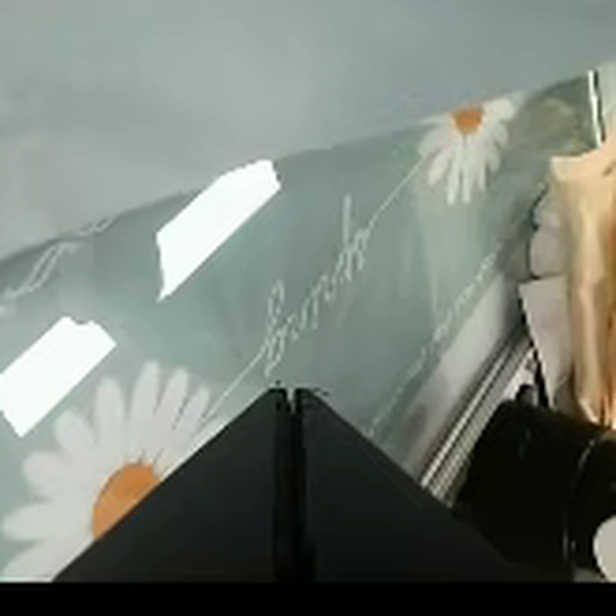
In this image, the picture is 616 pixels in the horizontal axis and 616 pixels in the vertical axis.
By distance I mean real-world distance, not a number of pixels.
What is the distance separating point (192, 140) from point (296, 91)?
72 mm

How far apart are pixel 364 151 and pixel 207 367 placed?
14.9 cm

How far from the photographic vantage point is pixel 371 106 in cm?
46.9

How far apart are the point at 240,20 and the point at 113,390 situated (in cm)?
16.4

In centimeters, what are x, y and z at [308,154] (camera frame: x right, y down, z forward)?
(0.0, -7.4, 43.3)

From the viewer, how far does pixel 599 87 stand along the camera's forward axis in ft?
2.296

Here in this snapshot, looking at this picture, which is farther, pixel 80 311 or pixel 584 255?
pixel 584 255

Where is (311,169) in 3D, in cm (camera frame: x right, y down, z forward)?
(0.2, -6.8, 43.8)

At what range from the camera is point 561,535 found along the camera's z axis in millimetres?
537

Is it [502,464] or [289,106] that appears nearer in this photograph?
[289,106]

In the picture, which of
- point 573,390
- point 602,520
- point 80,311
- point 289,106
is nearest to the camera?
point 80,311

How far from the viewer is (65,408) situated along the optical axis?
34.3 centimetres

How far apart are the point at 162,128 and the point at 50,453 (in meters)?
0.133

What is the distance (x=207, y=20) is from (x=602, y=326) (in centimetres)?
39.2

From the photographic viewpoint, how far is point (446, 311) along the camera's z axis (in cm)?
57.5

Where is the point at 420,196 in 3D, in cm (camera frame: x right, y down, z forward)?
(6.6, -6.6, 52.6)

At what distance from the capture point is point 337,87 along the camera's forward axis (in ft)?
1.452

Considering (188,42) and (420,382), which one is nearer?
(188,42)

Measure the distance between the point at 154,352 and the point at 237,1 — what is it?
152 millimetres

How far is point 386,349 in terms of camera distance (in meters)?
0.525

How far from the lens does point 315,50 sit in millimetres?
423

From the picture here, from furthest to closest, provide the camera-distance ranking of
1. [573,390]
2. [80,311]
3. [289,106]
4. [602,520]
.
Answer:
1. [573,390]
2. [602,520]
3. [289,106]
4. [80,311]

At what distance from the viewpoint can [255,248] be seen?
41.4cm
